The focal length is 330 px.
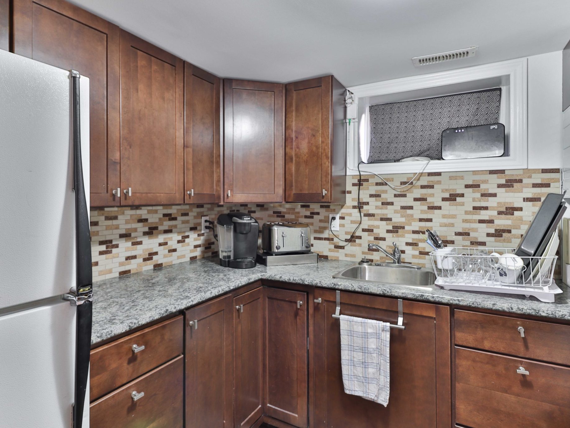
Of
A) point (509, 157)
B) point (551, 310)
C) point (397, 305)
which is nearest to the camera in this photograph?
point (551, 310)

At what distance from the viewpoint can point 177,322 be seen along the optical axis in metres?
1.48

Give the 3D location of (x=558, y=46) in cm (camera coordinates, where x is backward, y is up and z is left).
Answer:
(-192, 94, -153)

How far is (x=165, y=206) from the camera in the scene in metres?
2.27

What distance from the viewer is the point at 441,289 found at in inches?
69.6

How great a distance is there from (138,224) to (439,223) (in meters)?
1.97

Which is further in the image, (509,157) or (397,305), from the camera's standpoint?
(509,157)

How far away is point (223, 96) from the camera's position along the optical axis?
7.56 ft

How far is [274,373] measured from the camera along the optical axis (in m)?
2.06

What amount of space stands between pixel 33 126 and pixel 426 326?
1769 mm

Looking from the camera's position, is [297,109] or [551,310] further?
[297,109]

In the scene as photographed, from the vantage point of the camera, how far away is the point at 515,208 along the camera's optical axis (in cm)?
210

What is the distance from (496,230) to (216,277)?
176cm

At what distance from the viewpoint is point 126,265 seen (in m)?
1.99

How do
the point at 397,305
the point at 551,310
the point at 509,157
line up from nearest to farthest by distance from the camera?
1. the point at 551,310
2. the point at 397,305
3. the point at 509,157

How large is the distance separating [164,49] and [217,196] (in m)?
0.94

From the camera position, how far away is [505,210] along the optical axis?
212 centimetres

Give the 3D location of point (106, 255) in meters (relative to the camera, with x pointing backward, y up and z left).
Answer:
(-1.87, -0.24, 1.02)

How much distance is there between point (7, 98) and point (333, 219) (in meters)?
2.18

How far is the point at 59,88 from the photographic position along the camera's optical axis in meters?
0.80

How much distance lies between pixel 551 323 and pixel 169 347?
1659 mm

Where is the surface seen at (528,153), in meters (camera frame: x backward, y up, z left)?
(-2.06, 0.36, -1.47)

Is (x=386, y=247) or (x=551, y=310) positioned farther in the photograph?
(x=386, y=247)
